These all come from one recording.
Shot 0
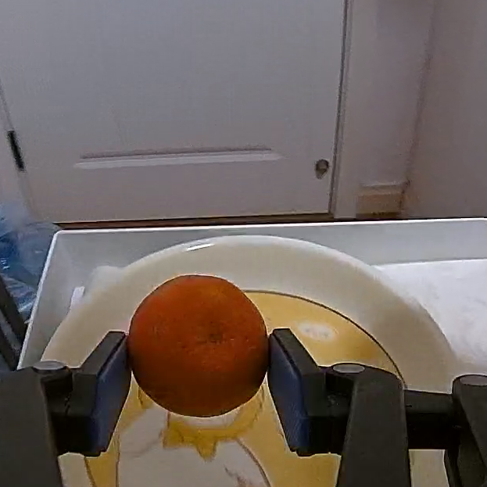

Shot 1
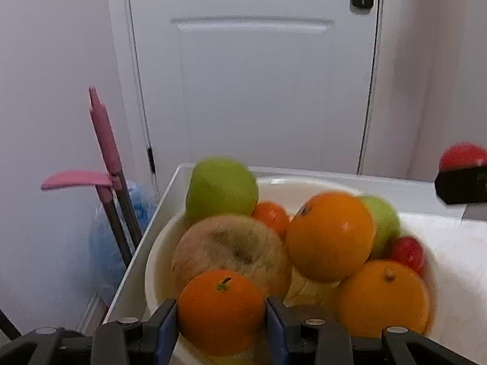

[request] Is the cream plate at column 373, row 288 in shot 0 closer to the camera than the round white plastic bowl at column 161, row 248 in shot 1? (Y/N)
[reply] N.
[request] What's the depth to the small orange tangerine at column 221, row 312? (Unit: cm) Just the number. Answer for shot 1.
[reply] 13.0
